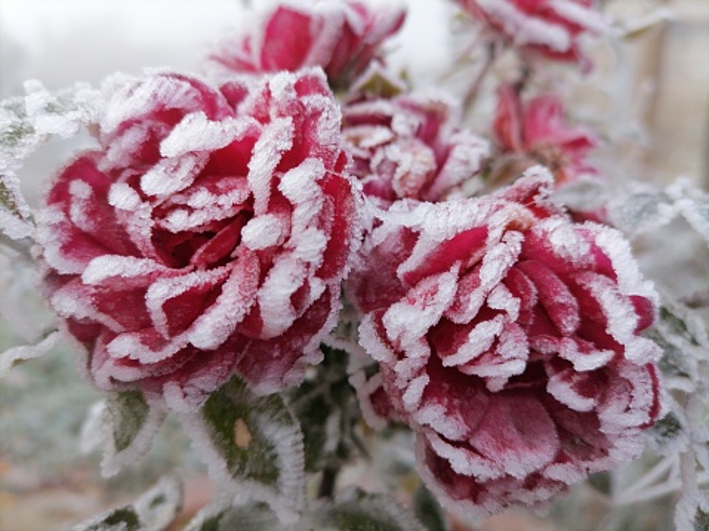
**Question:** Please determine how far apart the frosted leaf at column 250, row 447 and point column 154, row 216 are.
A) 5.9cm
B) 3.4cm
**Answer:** A)

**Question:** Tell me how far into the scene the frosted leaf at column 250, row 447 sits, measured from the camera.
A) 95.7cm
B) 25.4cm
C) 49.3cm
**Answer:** B)

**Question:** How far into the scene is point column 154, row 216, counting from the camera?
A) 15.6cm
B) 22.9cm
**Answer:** B)

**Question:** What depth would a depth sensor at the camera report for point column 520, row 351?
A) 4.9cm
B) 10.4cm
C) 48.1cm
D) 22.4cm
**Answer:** D)

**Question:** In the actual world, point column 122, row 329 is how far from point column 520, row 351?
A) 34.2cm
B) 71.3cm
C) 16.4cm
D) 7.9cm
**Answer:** D)

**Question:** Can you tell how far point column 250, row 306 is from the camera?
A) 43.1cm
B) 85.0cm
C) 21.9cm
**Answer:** C)

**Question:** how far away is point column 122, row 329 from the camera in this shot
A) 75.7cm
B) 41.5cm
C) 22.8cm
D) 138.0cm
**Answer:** C)

